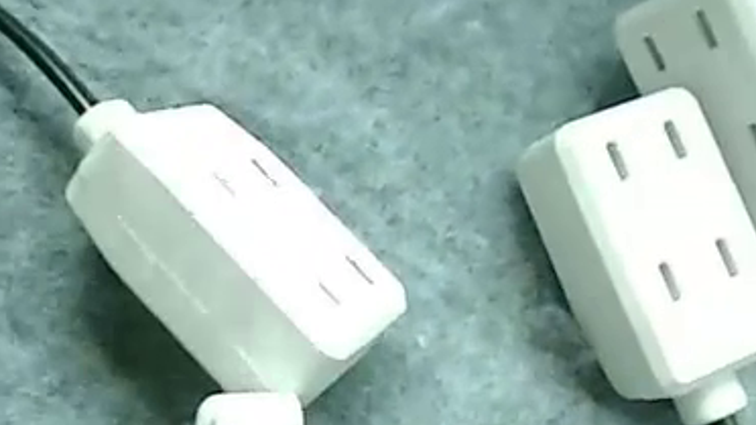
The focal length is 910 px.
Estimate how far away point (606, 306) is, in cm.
15.2
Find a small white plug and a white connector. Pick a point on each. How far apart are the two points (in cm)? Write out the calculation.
Small white plug: at (204, 222), depth ≈ 12.7 cm
White connector: at (655, 249), depth ≈ 14.7 cm
Gap in the image plane ≈ 6.9 cm
Depth gap = 14.7 - 12.7 = 2.0 cm
Distance = sqrt(gap in the image plane^2 + depth gap^2) = sqrt(6.9^2 + 2.0^2) = 7.2 cm
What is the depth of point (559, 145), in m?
0.150
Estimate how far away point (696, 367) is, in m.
0.146
